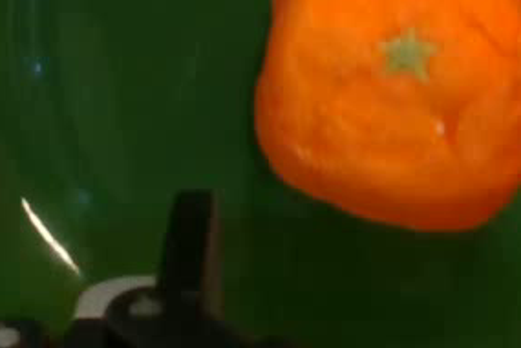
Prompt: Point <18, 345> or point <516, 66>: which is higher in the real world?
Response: Point <18, 345>.

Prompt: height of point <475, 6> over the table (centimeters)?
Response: 4.9 centimeters.

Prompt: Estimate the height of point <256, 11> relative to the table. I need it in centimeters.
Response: 0.0 centimeters.

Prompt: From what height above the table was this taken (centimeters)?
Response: 25.8 centimeters.

